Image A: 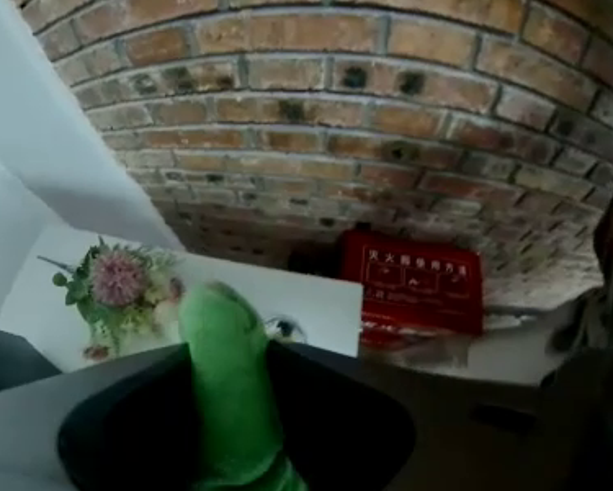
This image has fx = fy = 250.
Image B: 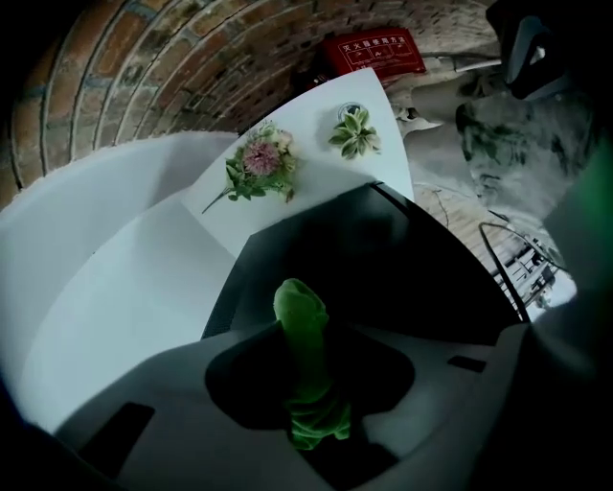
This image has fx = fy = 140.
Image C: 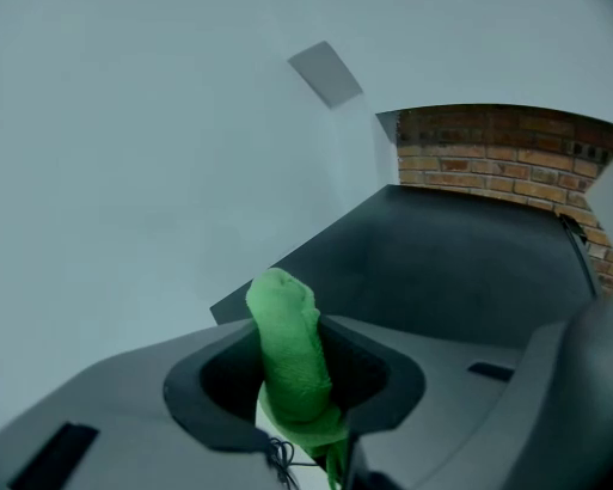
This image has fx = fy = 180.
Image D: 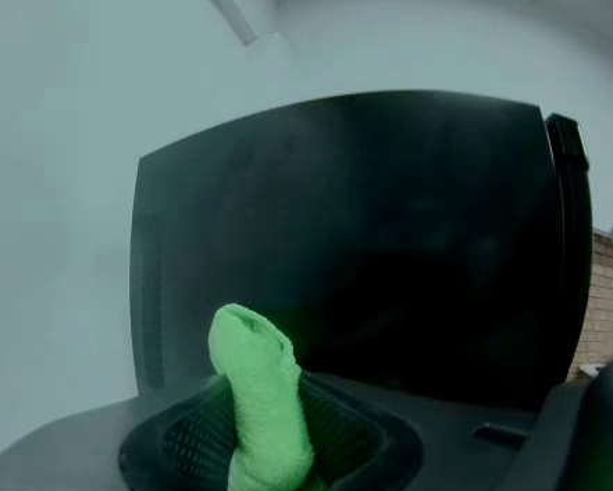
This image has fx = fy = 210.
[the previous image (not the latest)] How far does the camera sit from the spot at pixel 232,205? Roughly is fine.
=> 40 centimetres
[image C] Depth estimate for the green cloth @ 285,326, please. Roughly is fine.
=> 9 centimetres
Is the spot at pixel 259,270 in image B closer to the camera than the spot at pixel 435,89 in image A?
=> Yes
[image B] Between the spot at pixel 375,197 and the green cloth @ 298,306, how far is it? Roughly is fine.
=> 26 centimetres
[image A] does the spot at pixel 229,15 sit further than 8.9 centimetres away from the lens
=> Yes
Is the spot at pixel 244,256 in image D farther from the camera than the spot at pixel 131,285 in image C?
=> No
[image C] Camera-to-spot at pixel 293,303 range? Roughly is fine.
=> 10 centimetres
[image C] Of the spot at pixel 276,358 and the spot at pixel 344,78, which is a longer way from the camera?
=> The spot at pixel 344,78
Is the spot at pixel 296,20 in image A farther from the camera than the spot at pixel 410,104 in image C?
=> No
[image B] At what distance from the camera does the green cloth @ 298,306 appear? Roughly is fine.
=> 9 centimetres
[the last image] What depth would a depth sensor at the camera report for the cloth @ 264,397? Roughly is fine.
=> 8 centimetres
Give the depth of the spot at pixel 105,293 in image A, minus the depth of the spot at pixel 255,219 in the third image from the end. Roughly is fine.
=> -18 centimetres
